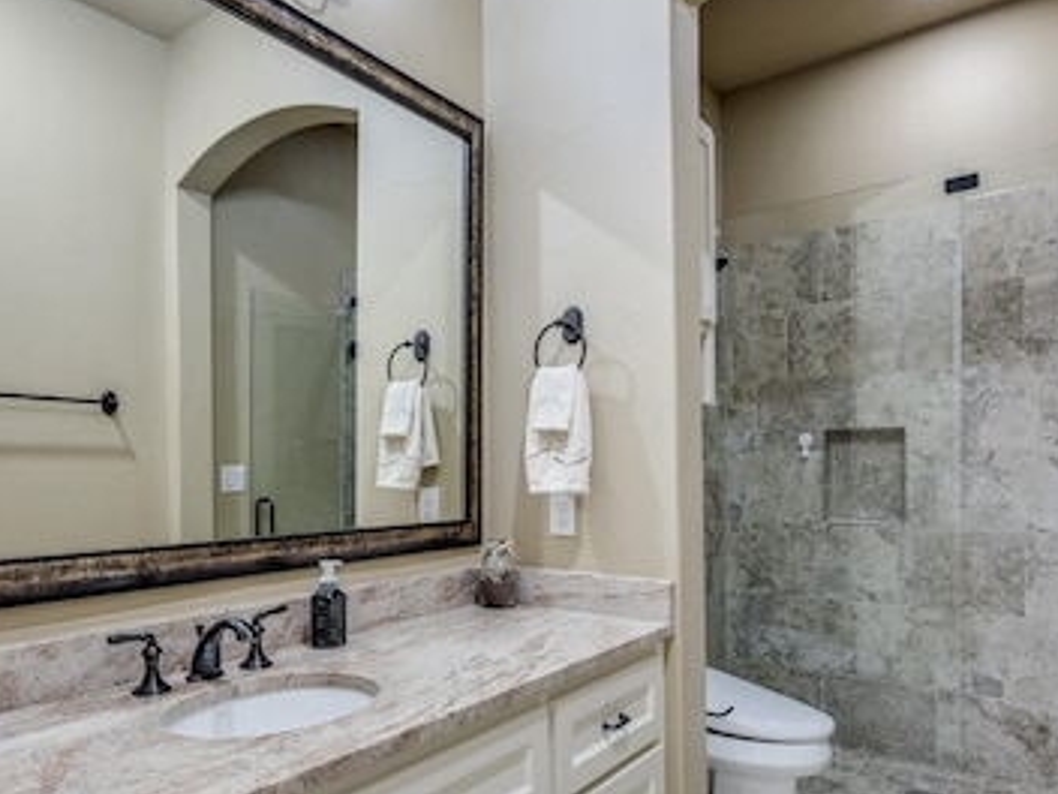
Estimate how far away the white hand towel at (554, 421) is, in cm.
184.7
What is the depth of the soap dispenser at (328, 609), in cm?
152.2
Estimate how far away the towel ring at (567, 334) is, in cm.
188.4
